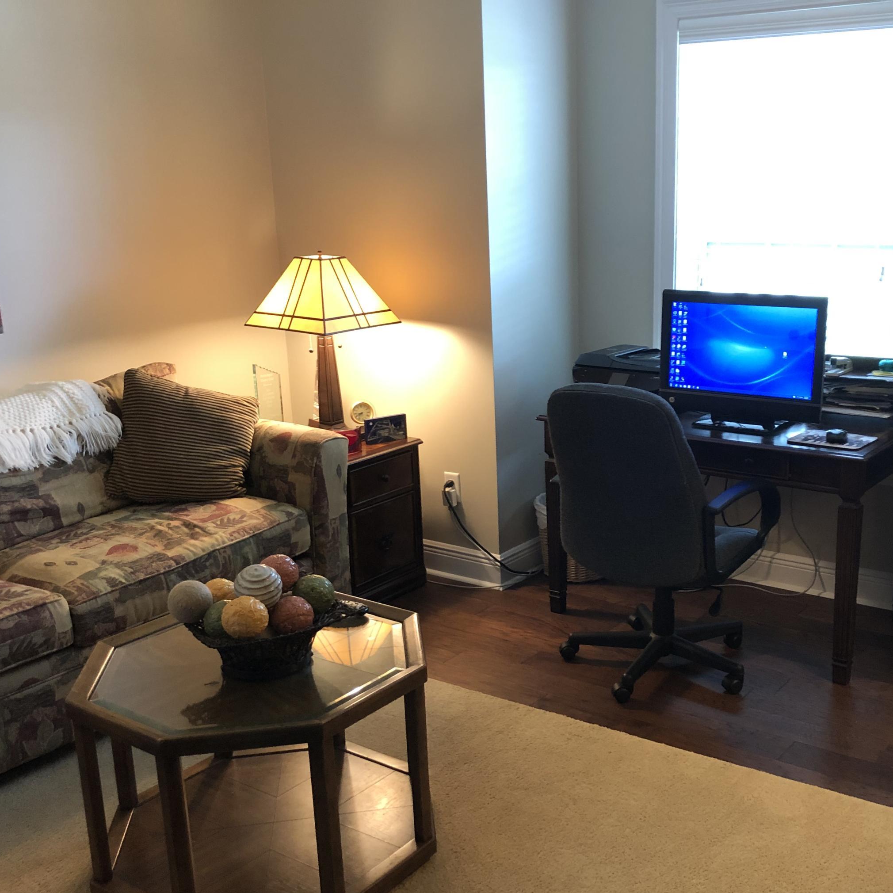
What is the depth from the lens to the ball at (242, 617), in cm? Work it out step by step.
Opposite edges: (221, 617), (269, 617)
Actual span parallel to the image plane ≈ 10.7 cm
Span in pixels = 269 - 221 = 48 px
Focal length ≈ 1070 px
Depth = focal length · actual span / span in pixels = 1070 · 10.7 / 48 = 238.5 cm
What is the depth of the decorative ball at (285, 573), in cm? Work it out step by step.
Opposite edges: (265, 557), (291, 589)
Actual span parallel to the image plane ≈ 10.1 cm
Span in pixels = √((291 - 265)² + (589 - 557)²) = 41 px
Depth = focal length · actual span / span in pixels = 1070 · 10.1 / 41 = 263.6 cm
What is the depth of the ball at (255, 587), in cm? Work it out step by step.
Opposite edges: (236, 576), (281, 595)
Actual span parallel to the image plane ≈ 11.3 cm
Span in pixels = √((281 - 236)² + (595 - 576)²) = 49 px
Depth = focal length · actual span / span in pixels = 1070 · 11.3 / 49 = 246.8 cm
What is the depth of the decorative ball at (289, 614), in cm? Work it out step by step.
Opposite edges: (269, 615), (314, 615)
Actual span parallel to the image plane ≈ 10.3 cm
Span in pixels = 314 - 269 = 45 px
Depth = focal length · actual span / span in pixels = 1070 · 10.3 / 45 = 244.9 cm
